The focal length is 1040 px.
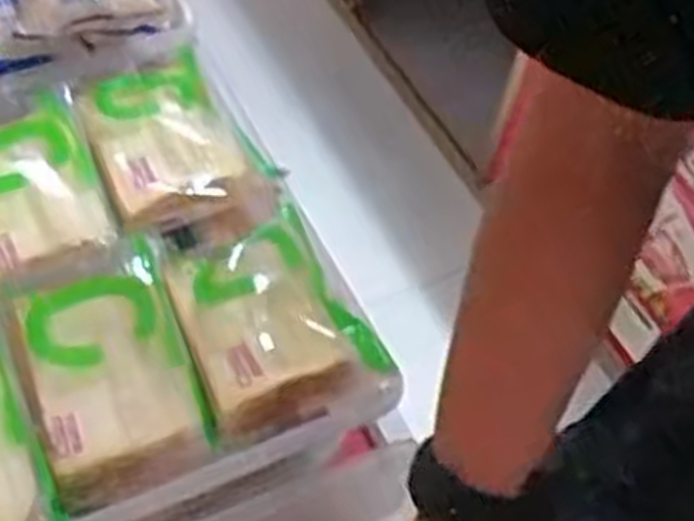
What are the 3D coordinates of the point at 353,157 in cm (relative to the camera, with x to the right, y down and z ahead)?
(1.0, -16.9, 170.0)

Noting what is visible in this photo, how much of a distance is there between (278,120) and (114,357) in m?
1.161

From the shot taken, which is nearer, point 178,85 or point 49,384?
point 49,384

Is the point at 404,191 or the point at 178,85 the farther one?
the point at 404,191

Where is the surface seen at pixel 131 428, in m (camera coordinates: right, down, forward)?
(-0.109, 0.084, 0.522)

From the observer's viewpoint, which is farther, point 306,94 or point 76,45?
point 306,94

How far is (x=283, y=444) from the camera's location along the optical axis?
1.719ft

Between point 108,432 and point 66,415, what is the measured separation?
2.3cm

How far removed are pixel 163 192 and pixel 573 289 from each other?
0.261m

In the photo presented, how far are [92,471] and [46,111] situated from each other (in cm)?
21.3

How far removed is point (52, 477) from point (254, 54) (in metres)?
1.225

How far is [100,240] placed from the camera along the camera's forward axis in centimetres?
57.3

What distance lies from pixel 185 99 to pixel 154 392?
0.185 m

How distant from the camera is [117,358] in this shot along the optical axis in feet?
1.751

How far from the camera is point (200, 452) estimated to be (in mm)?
532

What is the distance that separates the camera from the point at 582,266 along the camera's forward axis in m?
0.415

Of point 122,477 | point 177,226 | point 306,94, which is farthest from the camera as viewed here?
point 306,94

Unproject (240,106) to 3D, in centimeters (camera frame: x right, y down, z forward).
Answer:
(-17.0, -24.3, 162.4)

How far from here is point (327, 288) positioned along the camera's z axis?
0.560 meters

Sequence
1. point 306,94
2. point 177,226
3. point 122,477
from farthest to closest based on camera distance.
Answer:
point 306,94 → point 177,226 → point 122,477

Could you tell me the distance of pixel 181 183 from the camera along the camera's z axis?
1.944 ft

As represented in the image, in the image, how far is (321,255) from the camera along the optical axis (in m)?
0.570

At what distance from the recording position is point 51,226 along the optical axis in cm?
57.0
